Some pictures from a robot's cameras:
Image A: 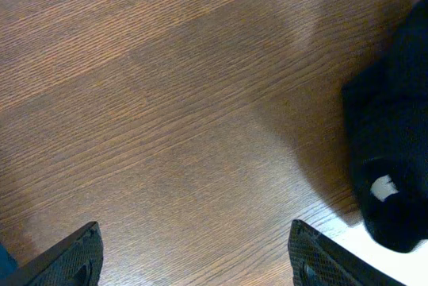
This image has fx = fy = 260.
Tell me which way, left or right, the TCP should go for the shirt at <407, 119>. right
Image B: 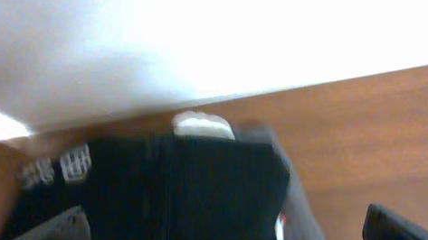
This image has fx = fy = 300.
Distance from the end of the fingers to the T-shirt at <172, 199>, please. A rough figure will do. roughly 0.17 meters
